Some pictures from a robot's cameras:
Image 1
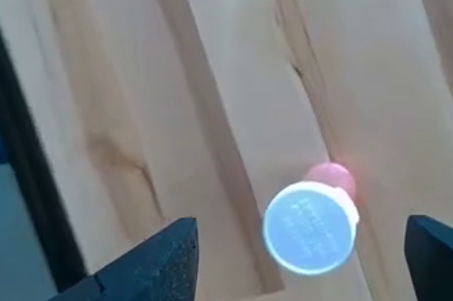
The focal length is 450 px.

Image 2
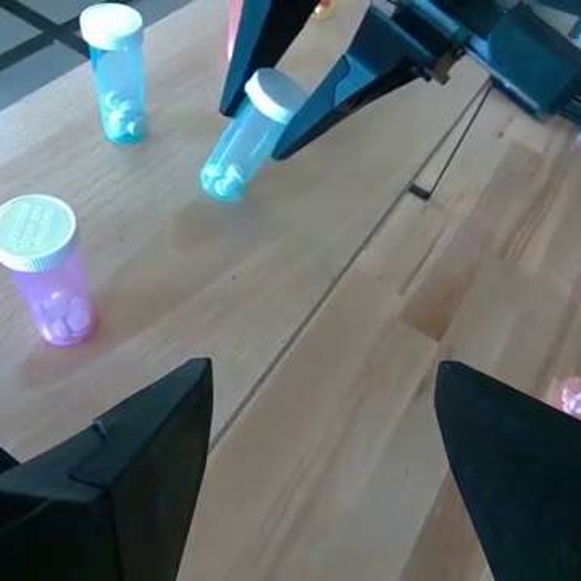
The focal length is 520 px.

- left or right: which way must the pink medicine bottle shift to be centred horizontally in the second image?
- Right.
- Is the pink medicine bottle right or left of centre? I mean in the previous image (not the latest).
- Right.
